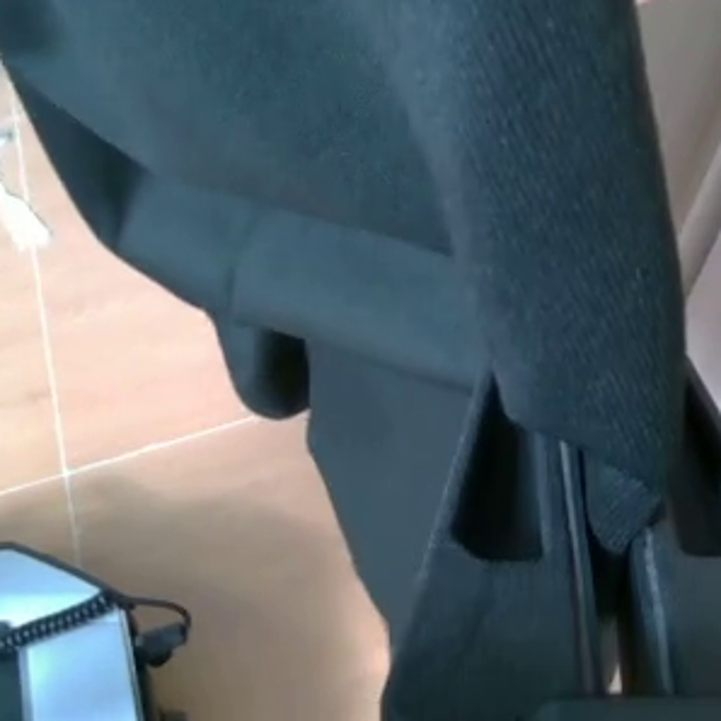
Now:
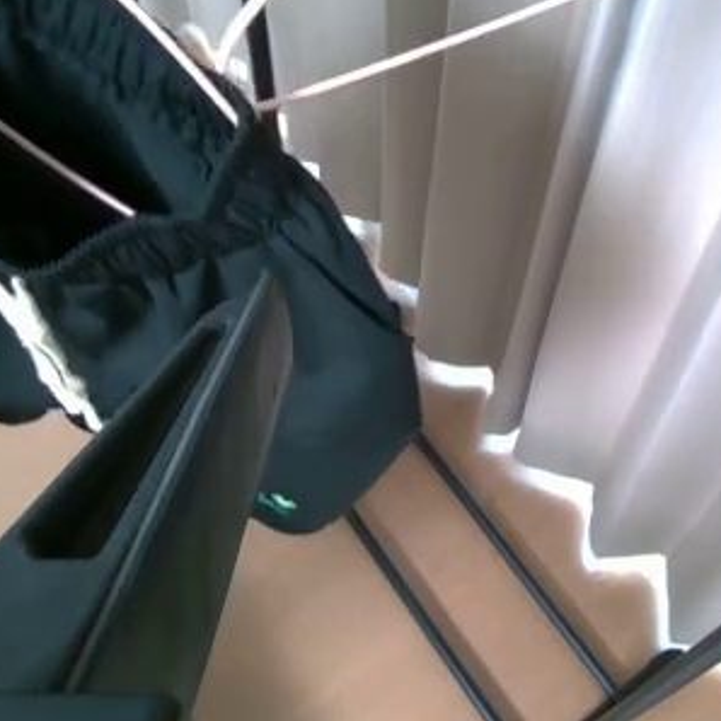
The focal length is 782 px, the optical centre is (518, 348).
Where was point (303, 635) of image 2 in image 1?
[366, 598]
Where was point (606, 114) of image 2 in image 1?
out of view
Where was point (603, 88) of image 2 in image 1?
out of view
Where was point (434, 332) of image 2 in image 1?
hidden
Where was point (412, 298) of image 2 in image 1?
hidden
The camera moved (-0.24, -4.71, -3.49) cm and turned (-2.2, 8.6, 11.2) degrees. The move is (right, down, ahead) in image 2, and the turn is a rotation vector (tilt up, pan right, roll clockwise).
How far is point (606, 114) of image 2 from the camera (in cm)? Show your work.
In image 1: out of view, so can't triangulate
Estimated depth ≈ 75.0 cm
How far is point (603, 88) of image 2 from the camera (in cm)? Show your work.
In image 1: out of view, so can't triangulate
Estimated depth ≈ 73.5 cm
